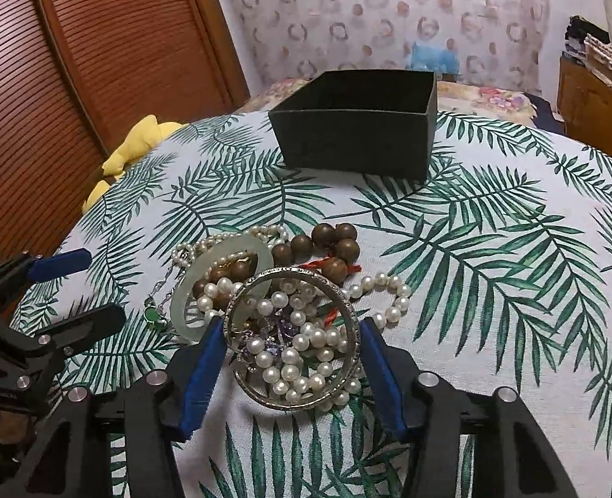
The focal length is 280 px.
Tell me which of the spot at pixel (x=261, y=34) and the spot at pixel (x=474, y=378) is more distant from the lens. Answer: the spot at pixel (x=261, y=34)
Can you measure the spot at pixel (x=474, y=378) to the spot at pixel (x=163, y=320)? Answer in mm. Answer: approximately 183 mm
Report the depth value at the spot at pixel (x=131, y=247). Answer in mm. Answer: approximately 233 mm
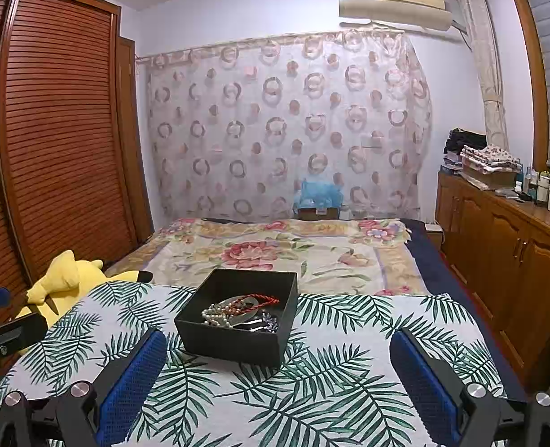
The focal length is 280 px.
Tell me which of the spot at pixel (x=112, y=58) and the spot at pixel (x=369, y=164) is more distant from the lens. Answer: the spot at pixel (x=369, y=164)
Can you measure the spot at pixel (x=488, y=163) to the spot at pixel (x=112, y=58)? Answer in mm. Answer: approximately 2160 mm
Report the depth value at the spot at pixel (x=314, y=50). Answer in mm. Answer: approximately 1830 mm
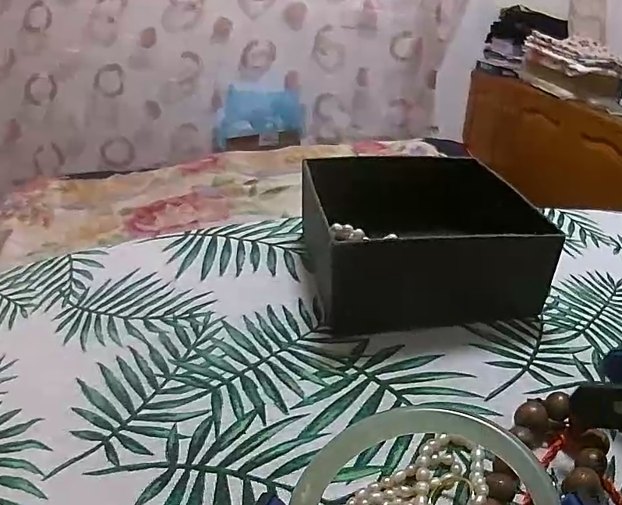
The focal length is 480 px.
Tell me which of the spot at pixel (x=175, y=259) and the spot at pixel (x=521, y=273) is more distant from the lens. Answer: the spot at pixel (x=175, y=259)
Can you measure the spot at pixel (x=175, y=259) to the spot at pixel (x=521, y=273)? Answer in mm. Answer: approximately 225 mm
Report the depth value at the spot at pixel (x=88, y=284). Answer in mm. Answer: approximately 309 mm
